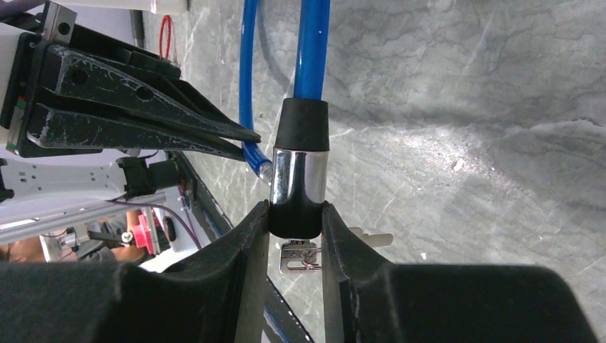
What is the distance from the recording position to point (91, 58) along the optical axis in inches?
6.10

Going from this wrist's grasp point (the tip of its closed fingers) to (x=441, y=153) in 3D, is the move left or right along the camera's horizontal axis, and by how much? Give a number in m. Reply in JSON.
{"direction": "right", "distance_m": 0.081}

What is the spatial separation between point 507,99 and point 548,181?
0.041 meters

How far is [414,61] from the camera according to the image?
17.8 centimetres

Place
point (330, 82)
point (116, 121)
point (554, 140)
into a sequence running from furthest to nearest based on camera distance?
point (330, 82)
point (116, 121)
point (554, 140)

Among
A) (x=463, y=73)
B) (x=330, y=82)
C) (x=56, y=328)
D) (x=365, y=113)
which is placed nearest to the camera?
(x=56, y=328)

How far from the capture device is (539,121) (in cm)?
13.5

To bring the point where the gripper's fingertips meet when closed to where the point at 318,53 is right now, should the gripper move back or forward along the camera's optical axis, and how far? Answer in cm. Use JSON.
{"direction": "back", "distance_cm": 2.0}

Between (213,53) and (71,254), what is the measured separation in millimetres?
1112

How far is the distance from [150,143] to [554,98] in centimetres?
21.3

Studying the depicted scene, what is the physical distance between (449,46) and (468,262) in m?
0.120

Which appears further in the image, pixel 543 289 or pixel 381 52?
pixel 381 52

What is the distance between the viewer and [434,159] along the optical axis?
18.1cm

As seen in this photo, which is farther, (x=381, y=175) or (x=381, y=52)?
(x=381, y=175)

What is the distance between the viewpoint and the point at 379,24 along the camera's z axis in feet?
0.627

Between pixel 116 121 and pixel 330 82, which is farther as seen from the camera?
pixel 330 82

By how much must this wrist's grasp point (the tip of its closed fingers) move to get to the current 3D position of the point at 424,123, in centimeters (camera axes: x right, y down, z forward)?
(7.4, -4.6, 3.2)

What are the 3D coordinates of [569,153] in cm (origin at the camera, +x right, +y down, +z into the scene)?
(10.9, -0.7, 12.9)

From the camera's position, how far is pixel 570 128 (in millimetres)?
126

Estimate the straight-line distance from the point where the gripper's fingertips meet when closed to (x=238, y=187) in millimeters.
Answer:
321

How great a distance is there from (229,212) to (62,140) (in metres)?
0.361

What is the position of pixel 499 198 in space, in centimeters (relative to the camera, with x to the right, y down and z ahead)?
(9.6, 1.4, 15.6)

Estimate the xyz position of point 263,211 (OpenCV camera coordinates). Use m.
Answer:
(-0.019, 0.017, 0.128)

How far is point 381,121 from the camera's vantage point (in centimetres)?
20.7

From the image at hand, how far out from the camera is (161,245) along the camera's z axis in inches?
64.86

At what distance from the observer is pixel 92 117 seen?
0.547 ft

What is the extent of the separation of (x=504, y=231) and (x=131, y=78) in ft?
0.709
